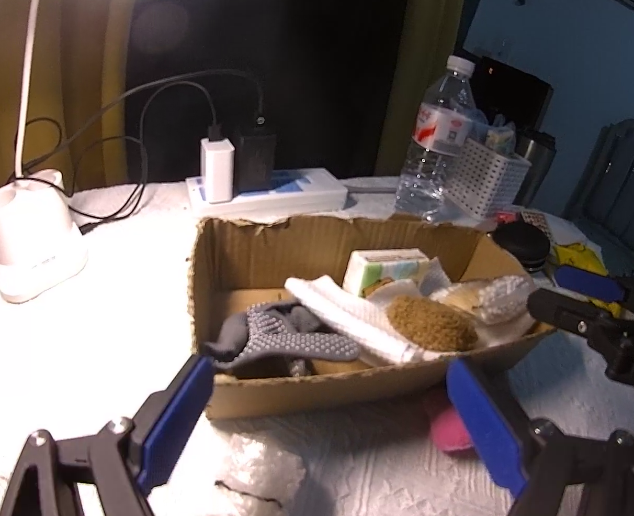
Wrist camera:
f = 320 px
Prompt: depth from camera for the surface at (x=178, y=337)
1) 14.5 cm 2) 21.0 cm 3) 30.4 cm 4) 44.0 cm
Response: 2)

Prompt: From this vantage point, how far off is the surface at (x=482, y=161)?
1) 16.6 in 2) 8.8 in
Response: 1)

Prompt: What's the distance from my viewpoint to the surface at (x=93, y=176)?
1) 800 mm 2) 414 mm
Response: 2)

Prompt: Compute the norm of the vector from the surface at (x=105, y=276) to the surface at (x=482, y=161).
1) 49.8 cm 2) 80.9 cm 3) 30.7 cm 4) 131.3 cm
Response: 1)

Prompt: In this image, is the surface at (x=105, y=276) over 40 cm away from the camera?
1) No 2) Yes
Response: 1)

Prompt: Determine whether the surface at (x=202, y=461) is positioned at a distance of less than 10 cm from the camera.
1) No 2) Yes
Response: 1)

